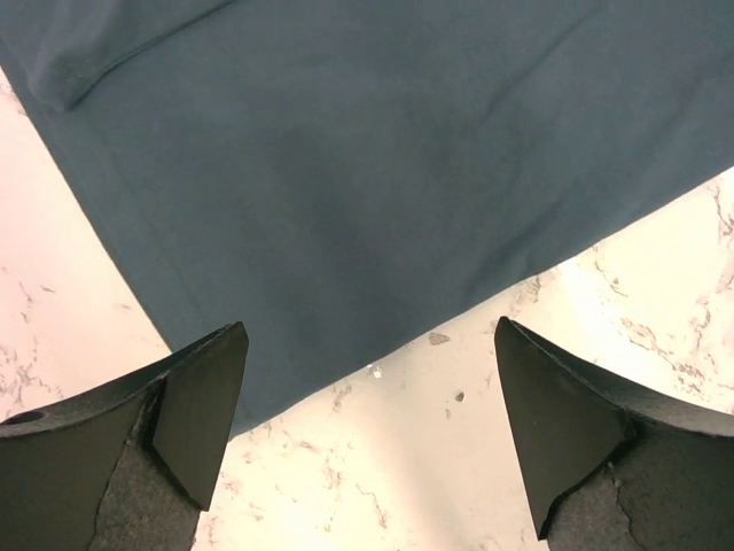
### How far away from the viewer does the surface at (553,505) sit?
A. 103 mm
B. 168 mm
A. 103 mm

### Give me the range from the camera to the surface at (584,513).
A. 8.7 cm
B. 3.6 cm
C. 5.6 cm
A. 8.7 cm

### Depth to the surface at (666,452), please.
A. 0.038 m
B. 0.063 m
B. 0.063 m

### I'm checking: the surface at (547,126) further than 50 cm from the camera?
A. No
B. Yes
A. No

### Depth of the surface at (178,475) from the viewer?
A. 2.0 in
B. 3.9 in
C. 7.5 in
B. 3.9 in

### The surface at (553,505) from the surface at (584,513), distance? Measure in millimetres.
17 mm

